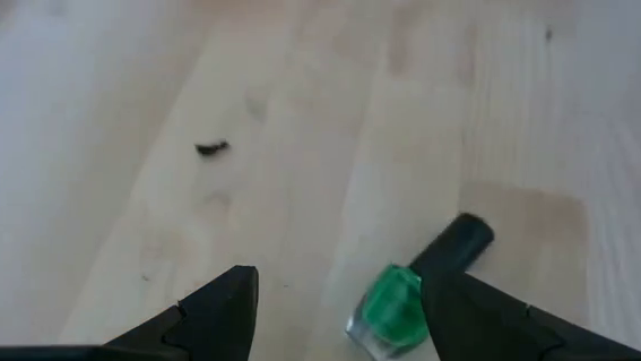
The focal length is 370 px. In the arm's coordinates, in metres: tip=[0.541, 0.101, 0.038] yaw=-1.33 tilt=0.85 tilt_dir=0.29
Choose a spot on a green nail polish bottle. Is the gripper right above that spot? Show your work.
Green nail polish bottle: pixel (395, 314)
Where the gripper would land: (337, 298)
Gap right in the picture ≈ 0.020 m
Gap up in the picture ≈ -0.008 m
Picture right, in the arm's axes = (cos(yaw), sin(yaw)) = (cos(-1.33), sin(-1.33)) = (0.238, -0.971)
Picture up, in the arm's axes = (-sin(yaw), cos(yaw)) = (0.971, 0.238)
Move = gap right × picture right + gap up × picture up = 0.020 × (0.238, -0.971) + (-0.008) × (0.971, 0.238) = (-0.003, -0.021) m
Goal = tip + move = (0.541, 0.101) + (-0.003, -0.021) = (0.538, 0.080) m
Distance to move = √((-0.003)² + (-0.021)²) = 0.021 m
Lined up (within 0.02 m)? 0.021 ≥ 0.02, so no
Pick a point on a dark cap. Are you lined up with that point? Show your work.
Dark cap: pixel (457, 242)
Where the gripper would land: (337, 298)
Gap right in the picture ≈ 0.046 m
Gap up in the picture ≈ 0.018 m
Picture right, in the arm's axes = (cos(yaw), sin(yaw)) = (cos(-1.33), sin(-1.33)) = (0.238, -0.971)
Picture up, in the arm's axes = (-sin(yaw), cos(yaw)) = (0.971, 0.238)
Move = gap right × picture right + gap up × picture up = 0.046 × (0.238, -0.971) + 0.018 × (0.971, 0.238) = (0.028, -0.040) m
Goal = tip + move = (0.541, 0.101) + (0.028, -0.040) = (0.569, 0.061) m
Distance to move = √(0.028² + (-0.040)²) = 0.049 m
Lined up (within 0.02 m)? 0.049 ≥ 0.02, so no
